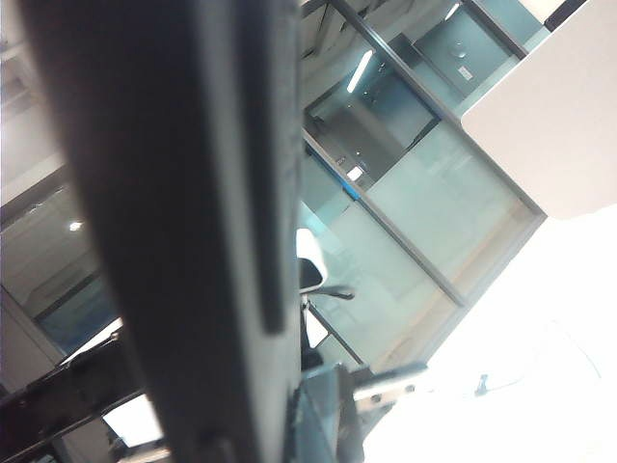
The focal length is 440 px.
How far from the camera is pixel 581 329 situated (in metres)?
0.65

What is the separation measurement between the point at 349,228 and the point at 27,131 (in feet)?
6.89

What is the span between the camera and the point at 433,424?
749 mm

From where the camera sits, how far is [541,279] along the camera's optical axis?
2.912 ft

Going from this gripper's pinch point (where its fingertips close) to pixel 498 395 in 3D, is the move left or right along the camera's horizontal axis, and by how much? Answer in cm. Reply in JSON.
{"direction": "right", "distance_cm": 29.1}

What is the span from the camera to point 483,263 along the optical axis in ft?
10.48

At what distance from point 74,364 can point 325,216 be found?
2.86 meters

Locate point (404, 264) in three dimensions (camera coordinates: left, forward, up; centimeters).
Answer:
(-65.1, 315.2, -24.9)

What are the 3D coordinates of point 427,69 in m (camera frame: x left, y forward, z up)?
(-0.886, 3.434, 1.250)

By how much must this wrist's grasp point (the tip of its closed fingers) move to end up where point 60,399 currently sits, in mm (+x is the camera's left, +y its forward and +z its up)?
(195, 257, -99)

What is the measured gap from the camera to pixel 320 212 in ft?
10.46

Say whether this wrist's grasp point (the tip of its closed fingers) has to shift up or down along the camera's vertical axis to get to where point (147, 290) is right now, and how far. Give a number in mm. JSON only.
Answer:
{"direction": "up", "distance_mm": 30}

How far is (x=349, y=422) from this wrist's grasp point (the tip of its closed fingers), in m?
0.16

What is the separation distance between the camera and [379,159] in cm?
331.3

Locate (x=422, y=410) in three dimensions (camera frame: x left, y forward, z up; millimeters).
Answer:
(-203, 824, -337)

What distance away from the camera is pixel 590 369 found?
56.2 centimetres

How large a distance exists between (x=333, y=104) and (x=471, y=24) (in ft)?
4.28

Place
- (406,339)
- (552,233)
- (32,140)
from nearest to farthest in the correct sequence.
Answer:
(552,233), (32,140), (406,339)

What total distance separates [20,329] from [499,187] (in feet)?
10.91

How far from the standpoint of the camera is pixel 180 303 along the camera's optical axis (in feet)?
0.19

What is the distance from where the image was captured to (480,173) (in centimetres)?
333.9

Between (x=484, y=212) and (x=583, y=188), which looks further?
(x=484, y=212)

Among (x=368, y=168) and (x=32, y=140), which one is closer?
(x=32, y=140)

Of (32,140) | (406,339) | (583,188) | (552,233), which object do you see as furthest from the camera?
(406,339)

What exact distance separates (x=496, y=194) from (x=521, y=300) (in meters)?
2.65

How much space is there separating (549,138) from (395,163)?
2.50 meters

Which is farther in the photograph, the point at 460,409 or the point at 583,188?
the point at 583,188
